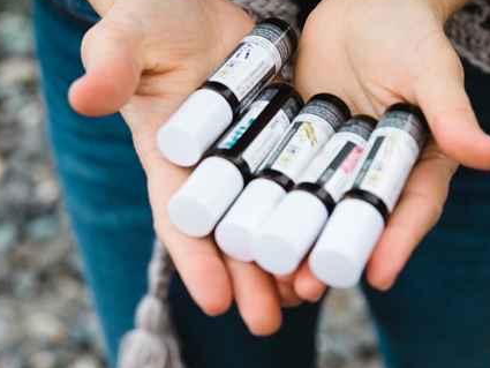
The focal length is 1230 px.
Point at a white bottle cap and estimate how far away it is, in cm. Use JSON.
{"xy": [346, 242], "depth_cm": 52.9}
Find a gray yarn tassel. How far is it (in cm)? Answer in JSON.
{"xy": [152, 363], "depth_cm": 65.4}
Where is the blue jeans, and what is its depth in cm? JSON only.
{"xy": [413, 320], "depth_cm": 71.3}
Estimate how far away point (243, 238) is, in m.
0.539
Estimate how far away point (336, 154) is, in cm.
58.2
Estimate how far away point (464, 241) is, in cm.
66.8
